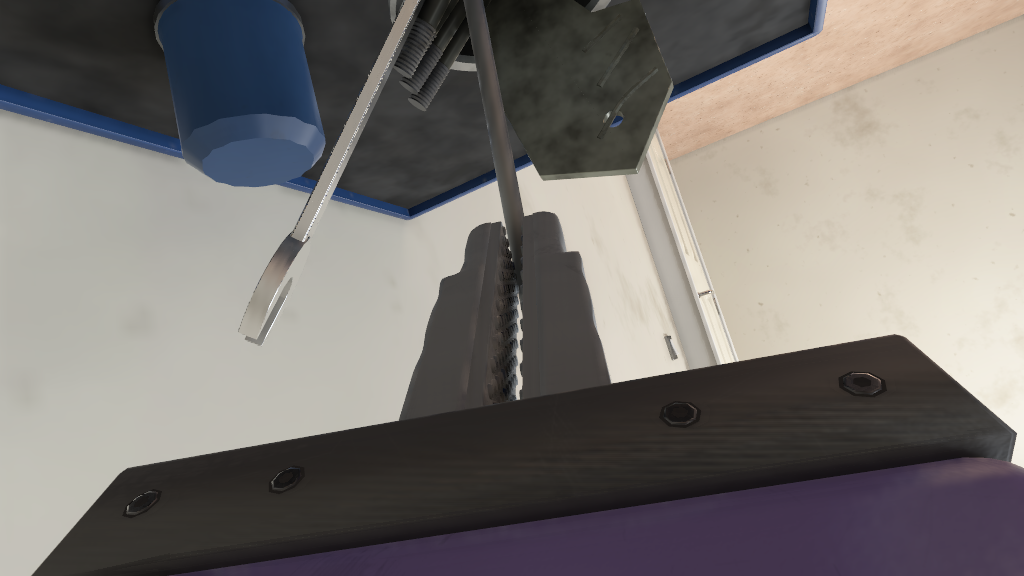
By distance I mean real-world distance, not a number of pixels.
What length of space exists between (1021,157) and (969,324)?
3.025ft

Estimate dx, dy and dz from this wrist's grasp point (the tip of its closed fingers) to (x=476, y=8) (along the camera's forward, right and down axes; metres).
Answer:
(0.013, -0.015, -0.086)

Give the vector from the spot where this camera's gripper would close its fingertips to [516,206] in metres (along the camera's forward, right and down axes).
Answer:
(0.002, -0.001, -0.015)

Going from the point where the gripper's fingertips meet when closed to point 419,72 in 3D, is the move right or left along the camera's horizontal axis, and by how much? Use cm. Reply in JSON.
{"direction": "left", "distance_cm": 4.5}

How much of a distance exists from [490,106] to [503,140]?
0.013 metres

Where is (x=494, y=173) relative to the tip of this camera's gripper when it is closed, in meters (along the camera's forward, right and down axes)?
(0.436, -0.022, -0.114)

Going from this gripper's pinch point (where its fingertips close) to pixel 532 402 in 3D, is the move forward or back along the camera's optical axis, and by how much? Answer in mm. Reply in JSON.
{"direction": "back", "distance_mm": 110}

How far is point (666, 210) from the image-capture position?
2.236 metres

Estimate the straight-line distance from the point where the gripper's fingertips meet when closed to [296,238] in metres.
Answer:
0.089

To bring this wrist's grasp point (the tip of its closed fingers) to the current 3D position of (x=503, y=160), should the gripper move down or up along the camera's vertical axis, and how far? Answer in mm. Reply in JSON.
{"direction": "up", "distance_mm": 31}

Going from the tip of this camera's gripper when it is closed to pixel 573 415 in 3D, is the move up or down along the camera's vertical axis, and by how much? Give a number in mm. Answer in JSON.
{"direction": "down", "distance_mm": 28}

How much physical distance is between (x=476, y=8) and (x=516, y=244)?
0.282 feet

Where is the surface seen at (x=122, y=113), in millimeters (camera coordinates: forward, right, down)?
(365, -252, -113)

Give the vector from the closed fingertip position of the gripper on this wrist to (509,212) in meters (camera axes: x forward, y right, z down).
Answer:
(0.002, -0.003, -0.013)

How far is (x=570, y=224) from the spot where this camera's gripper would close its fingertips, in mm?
1163

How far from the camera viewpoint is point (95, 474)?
0.304m

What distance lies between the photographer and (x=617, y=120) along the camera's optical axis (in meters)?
0.566

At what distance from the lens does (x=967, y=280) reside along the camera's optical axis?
10.064ft

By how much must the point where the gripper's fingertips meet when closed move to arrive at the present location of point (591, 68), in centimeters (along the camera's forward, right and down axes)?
(5.8, 3.2, -8.3)

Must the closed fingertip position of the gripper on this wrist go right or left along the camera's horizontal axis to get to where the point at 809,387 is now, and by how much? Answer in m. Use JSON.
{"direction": "right", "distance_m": 0.032}
